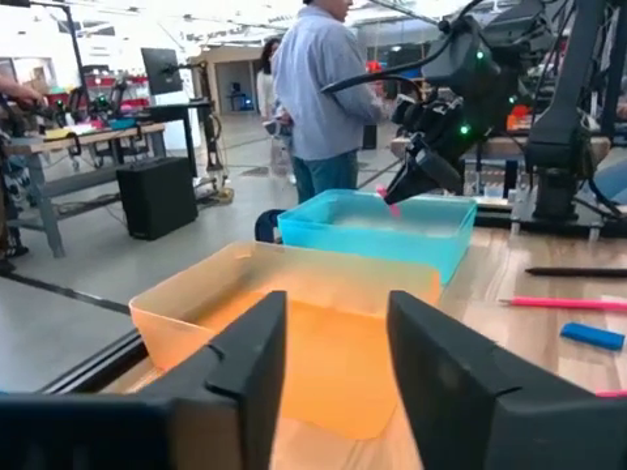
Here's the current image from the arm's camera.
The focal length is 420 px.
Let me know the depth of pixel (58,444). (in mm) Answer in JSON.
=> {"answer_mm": 34}
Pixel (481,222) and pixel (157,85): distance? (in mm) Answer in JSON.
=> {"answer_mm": 3422}
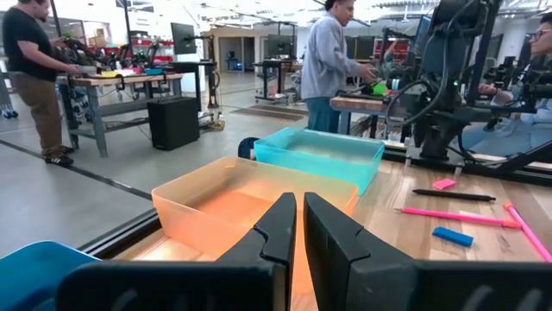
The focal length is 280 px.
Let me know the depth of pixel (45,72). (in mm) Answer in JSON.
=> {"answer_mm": 2319}
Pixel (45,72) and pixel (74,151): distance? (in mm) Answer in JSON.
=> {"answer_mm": 1156}
